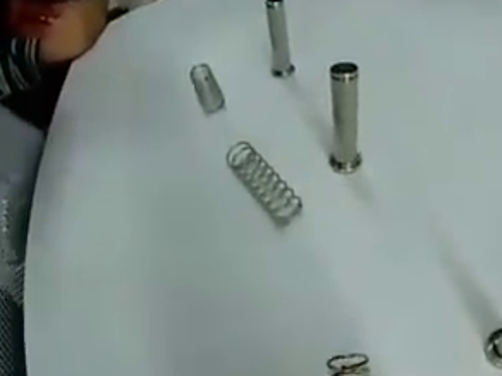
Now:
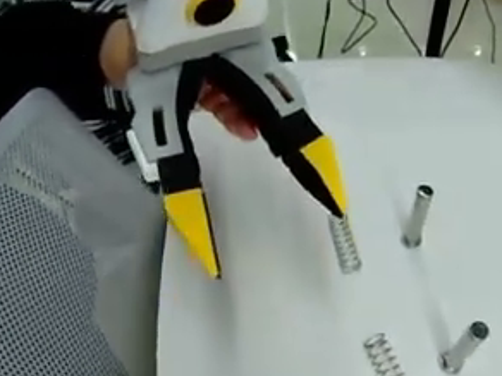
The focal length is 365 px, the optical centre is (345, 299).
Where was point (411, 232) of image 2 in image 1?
[273, 57]
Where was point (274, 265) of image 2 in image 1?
[133, 135]
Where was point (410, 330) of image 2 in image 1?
[283, 140]
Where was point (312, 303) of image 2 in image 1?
[169, 150]
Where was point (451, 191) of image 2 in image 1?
[324, 32]
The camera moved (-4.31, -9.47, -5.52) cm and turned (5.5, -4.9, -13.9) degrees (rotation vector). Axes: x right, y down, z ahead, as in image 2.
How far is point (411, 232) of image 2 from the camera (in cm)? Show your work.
Match in image 1: (273, 57)
Lens distortion: too large to triangulate
Estimated depth ≈ 27.1 cm
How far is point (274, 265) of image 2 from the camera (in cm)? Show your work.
Match in image 1: (133, 135)
Lens distortion: too large to triangulate
Estimated depth ≈ 27.5 cm
